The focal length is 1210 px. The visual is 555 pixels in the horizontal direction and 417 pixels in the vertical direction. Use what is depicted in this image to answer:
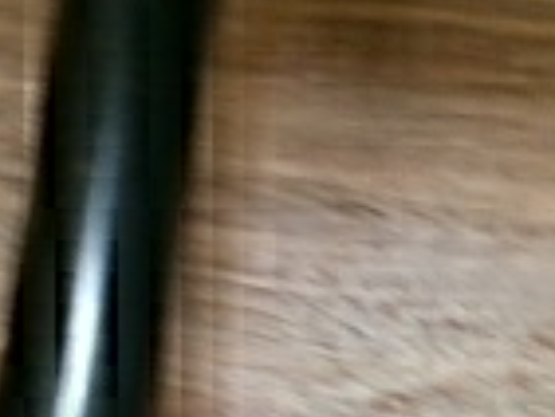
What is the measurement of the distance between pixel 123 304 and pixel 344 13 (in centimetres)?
9.0

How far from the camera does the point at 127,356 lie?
6.11 inches

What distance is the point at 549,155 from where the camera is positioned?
0.219m

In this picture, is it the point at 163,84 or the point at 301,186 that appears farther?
the point at 301,186

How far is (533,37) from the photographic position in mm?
221

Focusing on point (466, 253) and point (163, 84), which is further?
point (466, 253)

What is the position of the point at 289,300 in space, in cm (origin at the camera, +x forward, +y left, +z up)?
(22.2, -0.2, -1.7)

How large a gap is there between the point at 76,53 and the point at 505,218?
0.308 ft

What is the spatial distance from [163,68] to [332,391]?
85 mm

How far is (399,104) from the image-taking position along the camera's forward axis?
8.75 inches

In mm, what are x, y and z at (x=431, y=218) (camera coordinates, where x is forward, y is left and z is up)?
(220, -28, -2)

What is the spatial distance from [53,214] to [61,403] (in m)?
0.024

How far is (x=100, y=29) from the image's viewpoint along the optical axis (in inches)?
6.15

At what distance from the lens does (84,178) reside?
15.5 centimetres

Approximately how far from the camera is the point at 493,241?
0.718ft

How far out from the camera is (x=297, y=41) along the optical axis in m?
0.225

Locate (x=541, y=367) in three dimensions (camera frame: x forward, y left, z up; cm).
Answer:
(21.7, -4.7, -2.8)

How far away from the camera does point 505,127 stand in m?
0.220

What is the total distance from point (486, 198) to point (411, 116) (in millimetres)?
20

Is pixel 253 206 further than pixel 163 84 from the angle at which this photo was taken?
Yes
